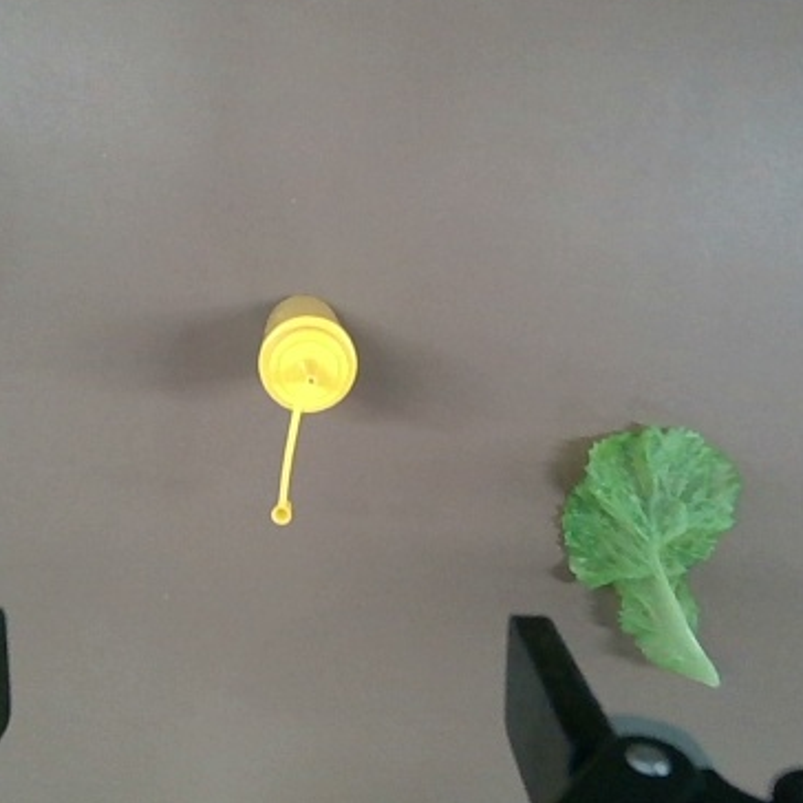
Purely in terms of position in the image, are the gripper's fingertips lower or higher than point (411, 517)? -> Lower.
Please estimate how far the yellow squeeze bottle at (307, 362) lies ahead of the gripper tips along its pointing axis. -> Approximately 0.24 metres.
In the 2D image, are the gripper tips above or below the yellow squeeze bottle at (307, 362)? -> Below.
